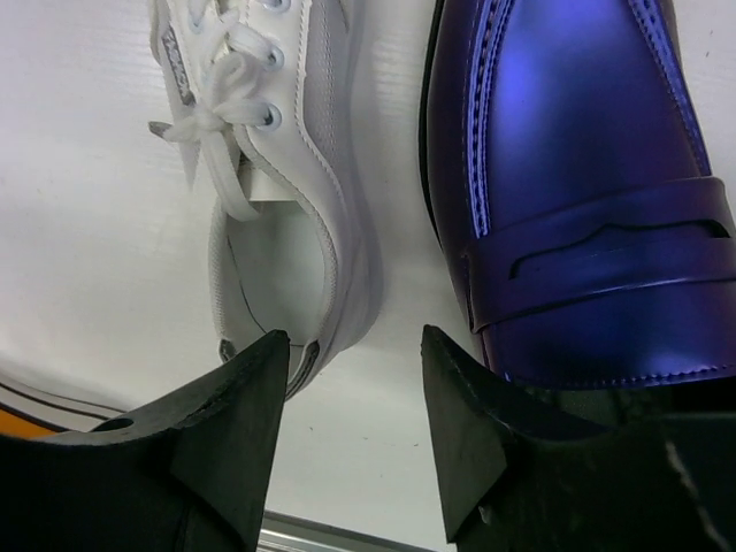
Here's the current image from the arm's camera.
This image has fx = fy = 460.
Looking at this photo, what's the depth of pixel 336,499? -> 288 mm
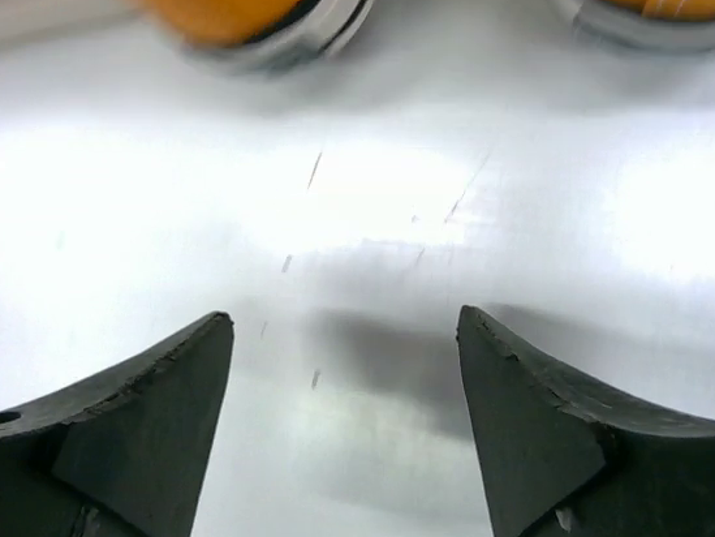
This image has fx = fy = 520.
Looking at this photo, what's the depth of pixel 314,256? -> 186 mm
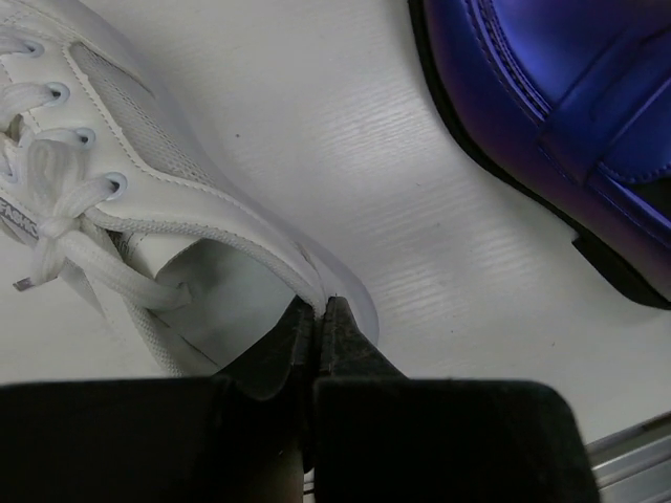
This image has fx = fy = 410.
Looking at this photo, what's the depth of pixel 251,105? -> 233 mm
